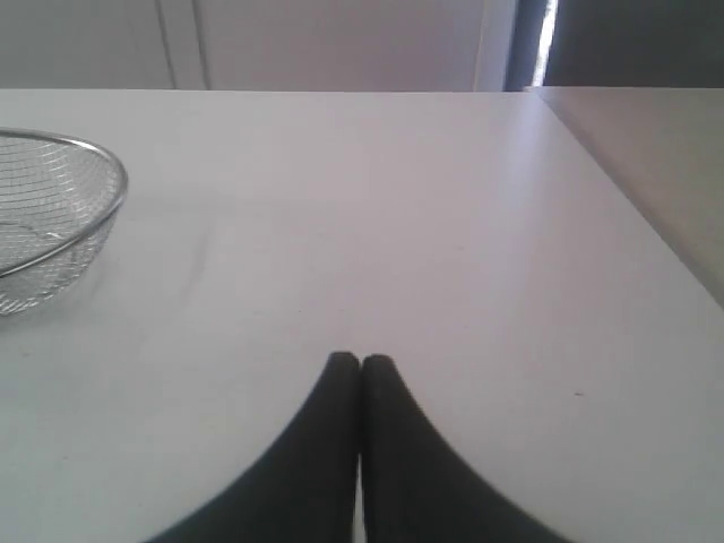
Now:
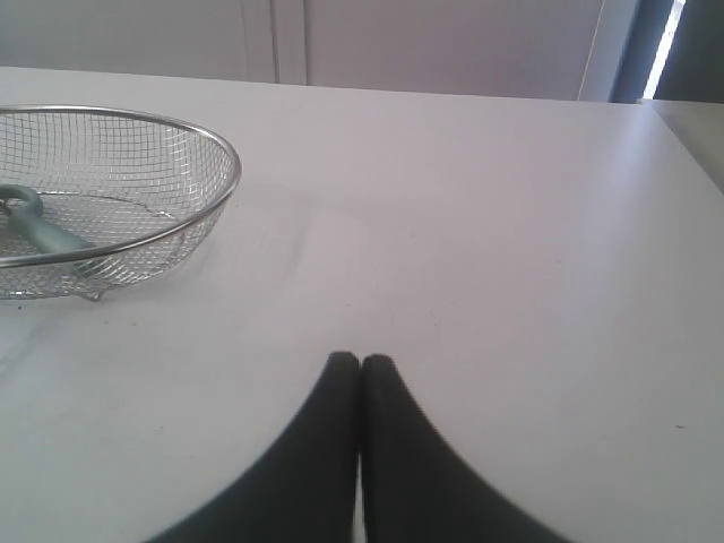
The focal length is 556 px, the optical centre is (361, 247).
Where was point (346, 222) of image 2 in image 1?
[250, 226]
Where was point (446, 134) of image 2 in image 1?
[347, 130]
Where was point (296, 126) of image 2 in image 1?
[194, 131]
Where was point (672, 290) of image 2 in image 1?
[563, 263]
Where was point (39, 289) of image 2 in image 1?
out of view
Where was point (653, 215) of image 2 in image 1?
[544, 194]
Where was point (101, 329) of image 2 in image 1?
out of view
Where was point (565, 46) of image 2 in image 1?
[456, 38]
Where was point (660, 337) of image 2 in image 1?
[554, 309]
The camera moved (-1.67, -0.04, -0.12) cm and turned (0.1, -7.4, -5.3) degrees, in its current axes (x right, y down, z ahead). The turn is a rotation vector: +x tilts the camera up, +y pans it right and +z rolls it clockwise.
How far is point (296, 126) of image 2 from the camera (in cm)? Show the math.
Match in image 1: (194, 131)
Lens distortion: small
Without the rotation = (194, 131) rotated by (-0.1, 7.4, 5.3) degrees = (281, 124)
Disparity in x = 281 − 296 = -15 px
Pixels from centre = 281 − 361 = -80 px
Depth = (focal length × move right − pixels from centre × move ahead) ÷ disparity = (556 × (-1.67) − (-80) × (-0.12)) ÷ (-15) = (-928.52 − 9.6) ÷ (-15) = -938.12 ÷ (-15) = 62.5 cm
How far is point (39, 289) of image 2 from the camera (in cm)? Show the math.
Match in image 1: out of view, so can't triangulate
Estimated depth ≈ 34.4 cm
